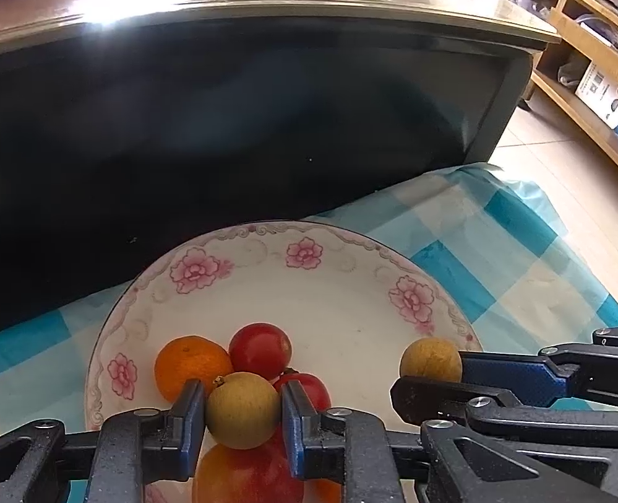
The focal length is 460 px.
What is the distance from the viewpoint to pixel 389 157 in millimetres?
290

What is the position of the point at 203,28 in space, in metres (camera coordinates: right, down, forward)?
(-0.037, -0.084, 0.156)

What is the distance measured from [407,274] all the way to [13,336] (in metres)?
0.20

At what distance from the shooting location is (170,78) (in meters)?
0.17

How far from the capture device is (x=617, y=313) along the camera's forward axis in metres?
0.27

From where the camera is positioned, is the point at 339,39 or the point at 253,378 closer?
the point at 253,378

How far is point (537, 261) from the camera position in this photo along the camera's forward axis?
0.29 m

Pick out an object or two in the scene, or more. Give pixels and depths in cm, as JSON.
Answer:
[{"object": "tan longan", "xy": [242, 409], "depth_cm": 13.2}, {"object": "dark low table", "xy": [186, 114], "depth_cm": 18.5}, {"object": "larger red-orange fruit", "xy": [245, 479], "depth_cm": 14.1}]

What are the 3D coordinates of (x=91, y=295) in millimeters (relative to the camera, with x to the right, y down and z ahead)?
(-113, 22, 221)

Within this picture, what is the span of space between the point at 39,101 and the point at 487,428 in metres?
0.18

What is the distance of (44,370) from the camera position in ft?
0.62

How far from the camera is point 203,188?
0.22 meters

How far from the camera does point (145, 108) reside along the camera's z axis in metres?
0.17

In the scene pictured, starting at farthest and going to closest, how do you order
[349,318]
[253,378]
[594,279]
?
1. [594,279]
2. [349,318]
3. [253,378]

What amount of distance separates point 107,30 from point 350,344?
0.579 feet

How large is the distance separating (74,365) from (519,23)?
0.31 metres

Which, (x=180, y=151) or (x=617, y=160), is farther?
(x=617, y=160)

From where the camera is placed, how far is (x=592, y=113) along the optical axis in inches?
37.49
